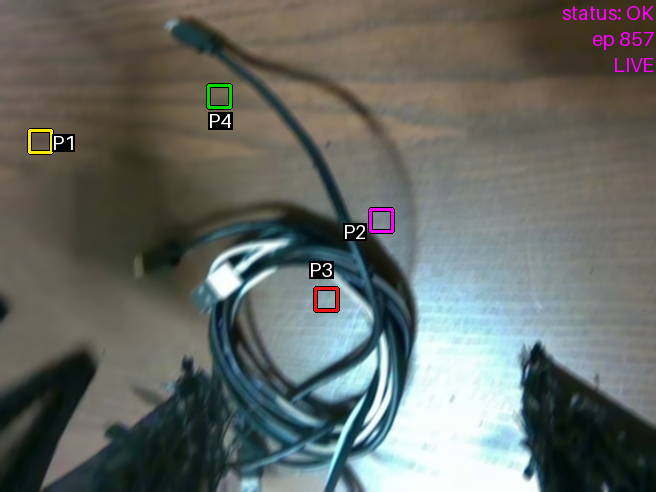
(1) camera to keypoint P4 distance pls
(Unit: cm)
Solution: 24.1 cm
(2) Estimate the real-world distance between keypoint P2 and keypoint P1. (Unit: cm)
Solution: 23.2 cm
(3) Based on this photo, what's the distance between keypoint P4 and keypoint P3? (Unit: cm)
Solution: 12.3 cm
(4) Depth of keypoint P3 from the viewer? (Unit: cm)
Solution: 23.8 cm
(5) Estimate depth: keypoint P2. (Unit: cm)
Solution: 21.8 cm
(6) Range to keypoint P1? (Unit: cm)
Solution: 29.7 cm
